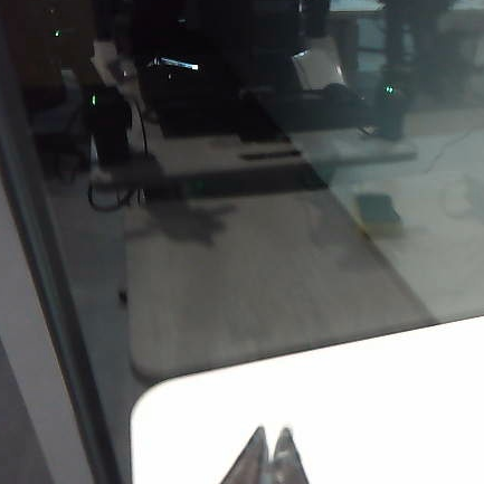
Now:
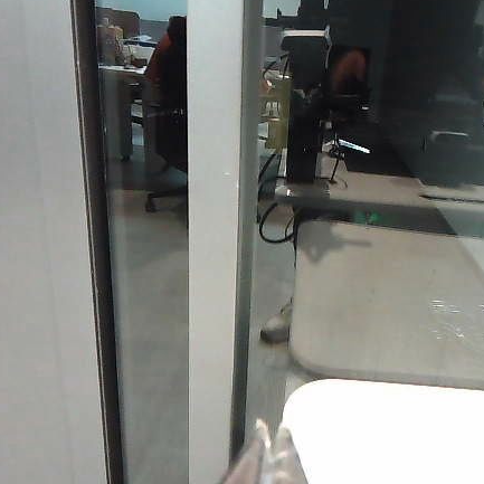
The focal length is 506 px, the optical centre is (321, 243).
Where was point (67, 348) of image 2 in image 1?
out of view
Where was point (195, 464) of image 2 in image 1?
out of view
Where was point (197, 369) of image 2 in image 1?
[40, 424]
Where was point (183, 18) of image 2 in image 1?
out of view
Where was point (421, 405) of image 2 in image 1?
[250, 384]
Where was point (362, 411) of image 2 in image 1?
[201, 406]
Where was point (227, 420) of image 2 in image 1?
[82, 452]
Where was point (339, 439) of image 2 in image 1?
[183, 439]
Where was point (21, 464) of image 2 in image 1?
out of view
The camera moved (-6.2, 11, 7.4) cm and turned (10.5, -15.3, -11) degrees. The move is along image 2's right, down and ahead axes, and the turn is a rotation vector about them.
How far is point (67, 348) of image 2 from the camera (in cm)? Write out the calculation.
Same point in image 1: out of view, so can't triangulate
Estimated depth ≈ 43.8 cm
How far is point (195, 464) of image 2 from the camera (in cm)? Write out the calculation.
Same point in image 1: out of view, so can't triangulate
Estimated depth ≈ 44.3 cm
